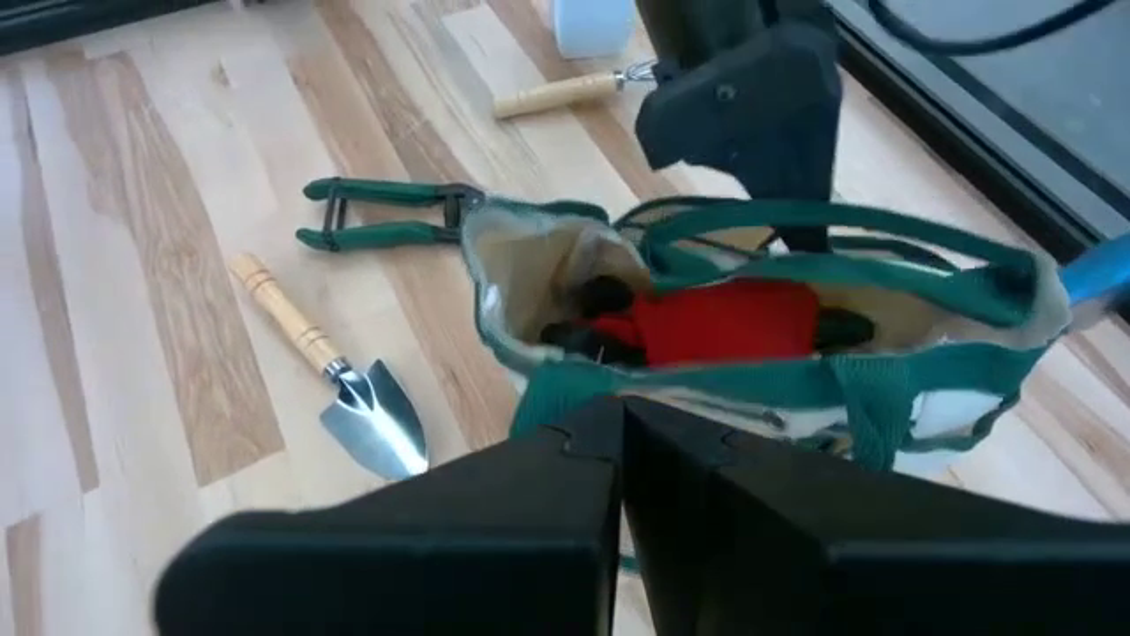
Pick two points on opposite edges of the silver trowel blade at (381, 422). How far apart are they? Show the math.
Physical size ≈ 4.1 cm
Endpoints: (346, 449), (408, 403)
Apparent size = √((408 - 346)² + (449 - 403)²) = 77 px
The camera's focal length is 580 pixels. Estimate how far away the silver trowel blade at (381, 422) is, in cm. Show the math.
Distance = focal length × physical size / apparent size = 580 × 4.1 / 77 = 30.9 cm
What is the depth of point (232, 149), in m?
0.407
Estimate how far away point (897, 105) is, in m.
0.444
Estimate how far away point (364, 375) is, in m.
0.321
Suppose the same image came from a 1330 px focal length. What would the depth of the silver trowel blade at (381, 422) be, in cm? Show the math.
Distance = focal length × physical size / apparent size = 1330 × 4.1 / 77 = 70.8 cm
